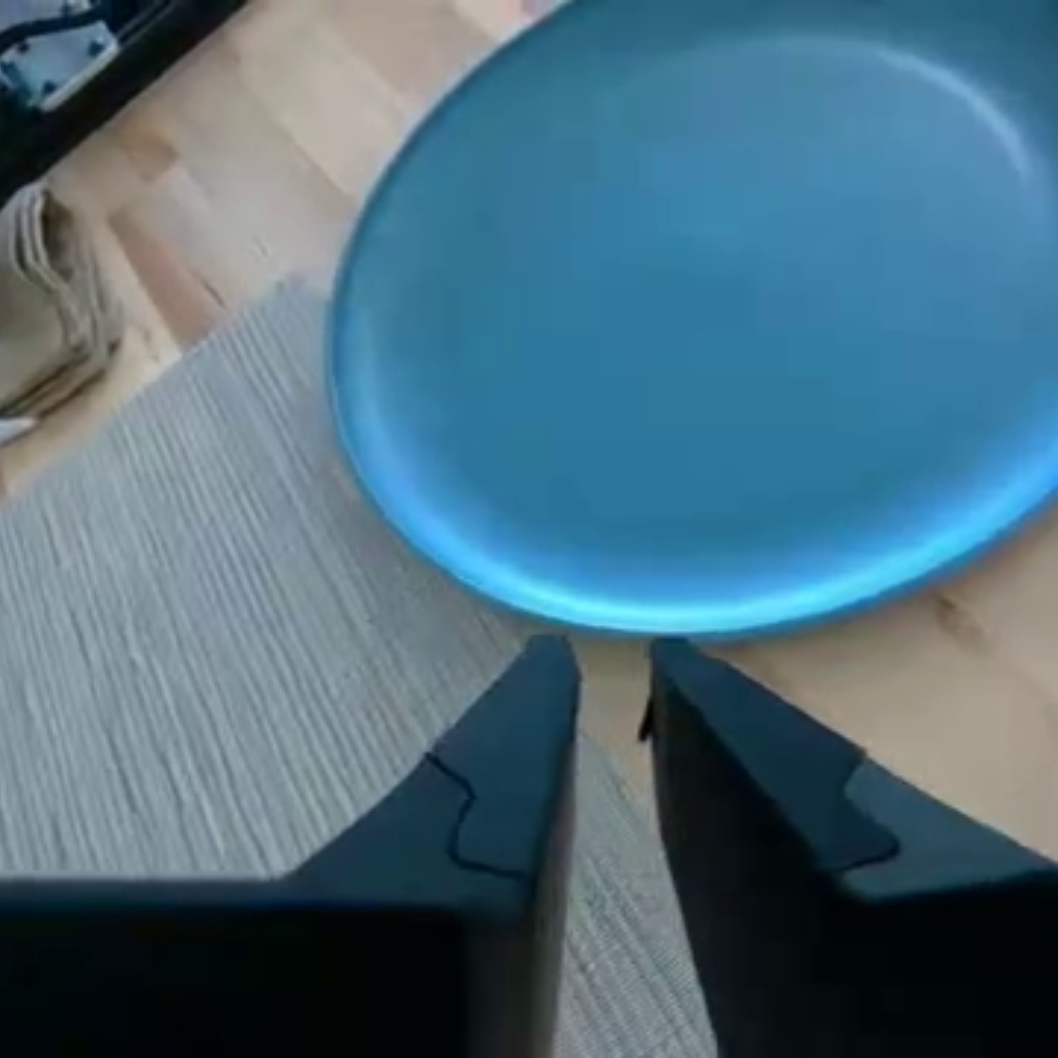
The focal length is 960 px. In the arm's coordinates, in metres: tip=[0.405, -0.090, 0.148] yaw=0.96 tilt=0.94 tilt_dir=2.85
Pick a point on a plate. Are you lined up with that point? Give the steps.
Plate: at (756, 295)
Where the gripper would land if lowered straight down: (839, 888)
Error right in the picture ≈ 0.001 m
Error up in the picture ≈ 0.174 m
Picture right, in the arm's axes = (cos(yaw), sin(yaw)) = (cos(0.96), sin(0.96)) = (0.574, 0.819)
Picture up, in the arm's axes = (-sin(yaw), cos(yaw)) = (-0.819, 0.574)
Move = error right * picture right + error up * picture up = 0.001 * (0.574, 0.819) + 0.174 * (-0.819, 0.574) = (-0.142, 0.101) m
New position = tip + move = (0.405, -0.090) + (-0.142, 0.101) = (0.263, 0.011) m
Length of the move = sqrt((-0.142)^2 + 0.101^2) = 0.174 m
Lined up (within 0.02 m)? 0.174 >= 0.02, so no
